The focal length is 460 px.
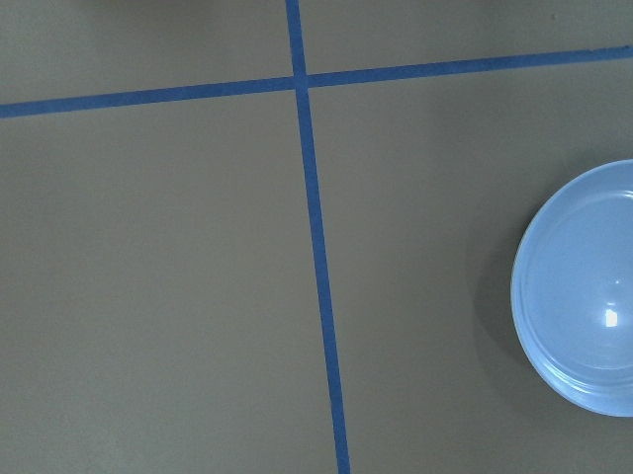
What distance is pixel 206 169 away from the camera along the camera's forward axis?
1.170 feet

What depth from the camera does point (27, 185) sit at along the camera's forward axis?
1.150 ft

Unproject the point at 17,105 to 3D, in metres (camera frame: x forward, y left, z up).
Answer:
(0.345, 0.226, 0.102)

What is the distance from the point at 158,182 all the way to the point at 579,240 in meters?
0.339

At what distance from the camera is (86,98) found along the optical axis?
1.140 ft

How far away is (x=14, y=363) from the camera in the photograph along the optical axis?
35.7 cm

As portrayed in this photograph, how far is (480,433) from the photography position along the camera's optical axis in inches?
15.08

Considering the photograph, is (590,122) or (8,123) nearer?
(8,123)

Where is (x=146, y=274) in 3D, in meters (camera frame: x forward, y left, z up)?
(0.359, 0.133, -0.027)

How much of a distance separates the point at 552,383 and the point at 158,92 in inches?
14.92

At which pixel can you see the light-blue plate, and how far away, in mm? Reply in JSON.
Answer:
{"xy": [584, 297], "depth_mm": 377}

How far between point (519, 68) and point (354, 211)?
17.5 cm

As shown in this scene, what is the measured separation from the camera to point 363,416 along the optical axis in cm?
37.5

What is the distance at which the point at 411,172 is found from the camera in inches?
14.42

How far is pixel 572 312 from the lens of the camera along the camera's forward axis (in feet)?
1.236

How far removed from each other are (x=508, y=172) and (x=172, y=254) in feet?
0.906

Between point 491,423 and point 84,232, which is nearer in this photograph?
point 84,232
